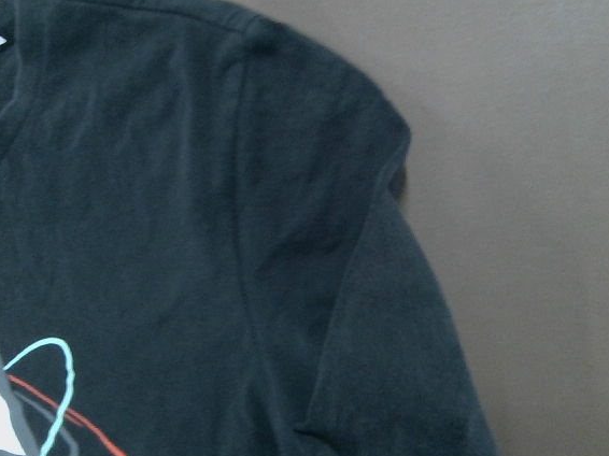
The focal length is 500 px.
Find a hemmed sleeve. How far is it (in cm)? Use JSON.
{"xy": [357, 339], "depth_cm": 19.9}
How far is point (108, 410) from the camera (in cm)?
27.0
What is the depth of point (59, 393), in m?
0.28
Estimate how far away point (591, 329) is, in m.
0.19
